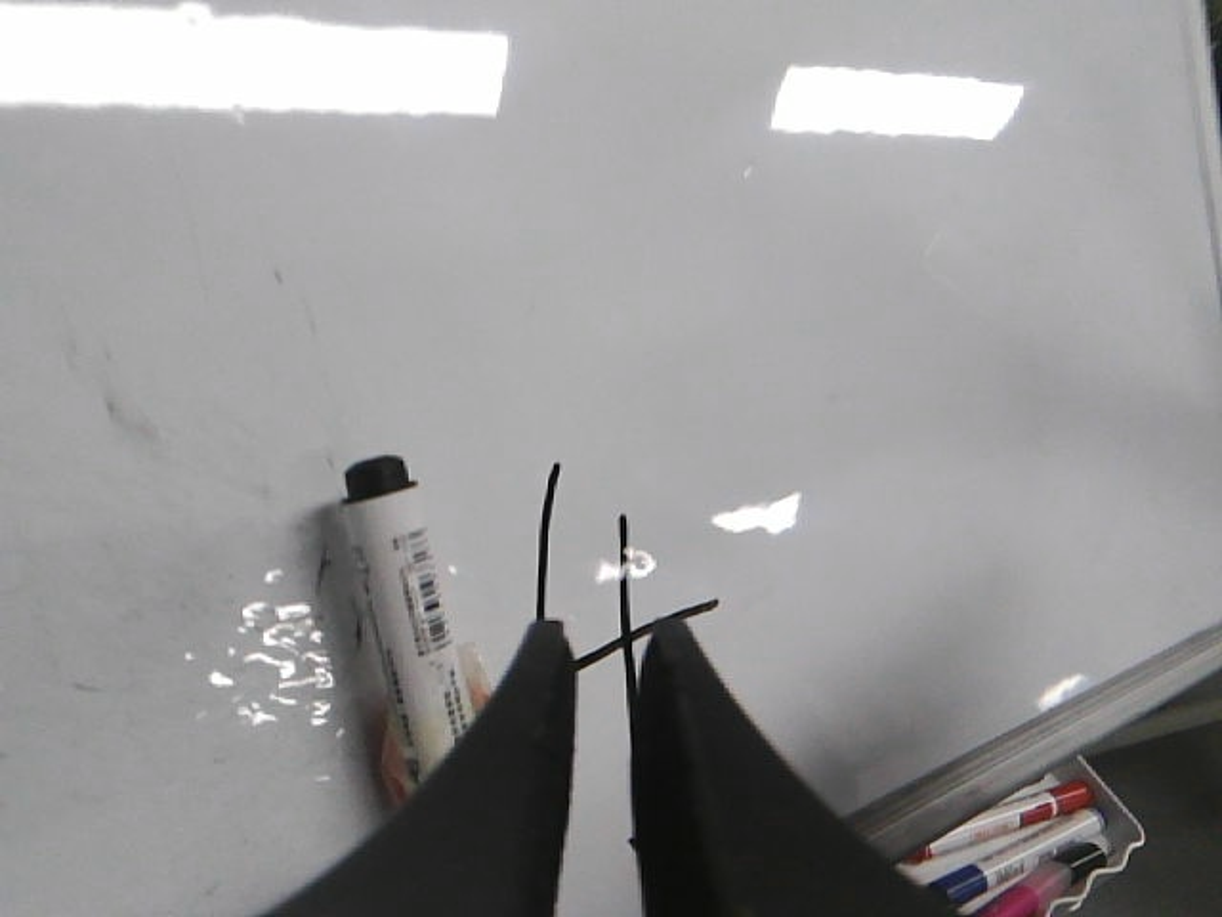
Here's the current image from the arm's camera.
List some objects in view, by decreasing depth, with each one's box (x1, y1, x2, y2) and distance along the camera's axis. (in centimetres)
red marker: [909, 779, 1094, 864], 53.9 cm
blue marker: [930, 808, 1104, 906], 49.4 cm
white marker: [346, 457, 474, 778], 20.1 cm

